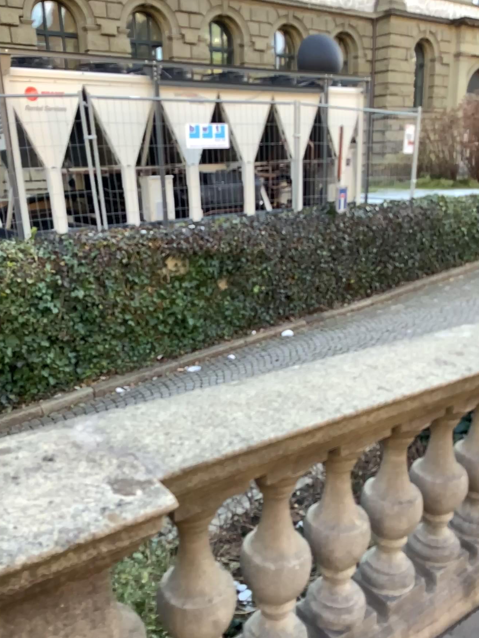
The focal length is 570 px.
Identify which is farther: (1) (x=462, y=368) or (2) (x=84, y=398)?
(1) (x=462, y=368)

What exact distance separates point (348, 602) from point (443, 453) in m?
0.61

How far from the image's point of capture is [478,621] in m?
2.13

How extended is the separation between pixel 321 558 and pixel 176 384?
700 mm

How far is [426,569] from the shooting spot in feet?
6.73

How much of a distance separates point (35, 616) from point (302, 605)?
953 mm

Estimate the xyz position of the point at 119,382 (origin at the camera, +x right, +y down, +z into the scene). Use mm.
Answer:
(-319, 170, 1530)

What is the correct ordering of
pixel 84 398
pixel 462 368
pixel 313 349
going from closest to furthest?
pixel 84 398
pixel 462 368
pixel 313 349

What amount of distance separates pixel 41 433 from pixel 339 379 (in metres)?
0.78

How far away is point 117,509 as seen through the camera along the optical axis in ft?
3.15

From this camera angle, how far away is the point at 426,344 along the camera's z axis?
185 cm

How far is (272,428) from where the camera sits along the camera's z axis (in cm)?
126

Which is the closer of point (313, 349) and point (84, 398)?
point (84, 398)

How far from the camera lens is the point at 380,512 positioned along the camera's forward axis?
6.08 ft

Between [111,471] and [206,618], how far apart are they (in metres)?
0.57

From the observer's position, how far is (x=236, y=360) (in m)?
1.73

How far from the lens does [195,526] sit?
1362mm

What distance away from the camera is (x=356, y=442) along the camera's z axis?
1.55 m

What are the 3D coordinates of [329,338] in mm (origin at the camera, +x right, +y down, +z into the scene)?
(303, 67, 1930)

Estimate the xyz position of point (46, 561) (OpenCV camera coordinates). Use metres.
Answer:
(-0.30, 0.38, 0.89)

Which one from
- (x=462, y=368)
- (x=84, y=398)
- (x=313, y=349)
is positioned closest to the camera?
(x=84, y=398)

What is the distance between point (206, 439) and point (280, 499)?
441mm
